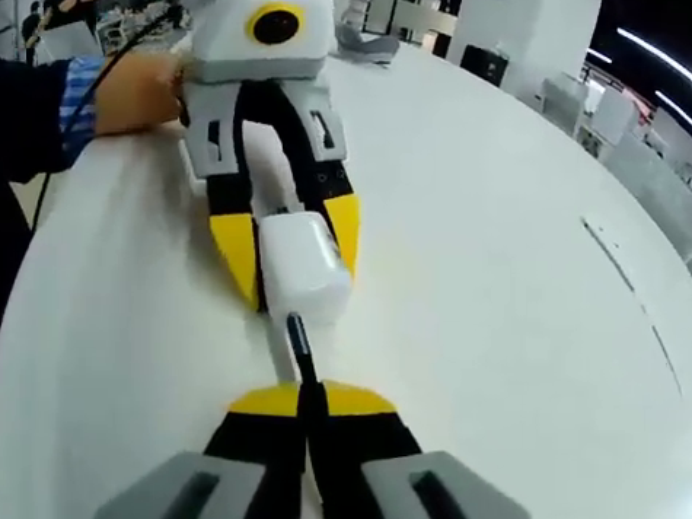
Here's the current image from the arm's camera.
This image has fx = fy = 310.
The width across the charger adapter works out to 3.7 cm.
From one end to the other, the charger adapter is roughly 5.3 cm.
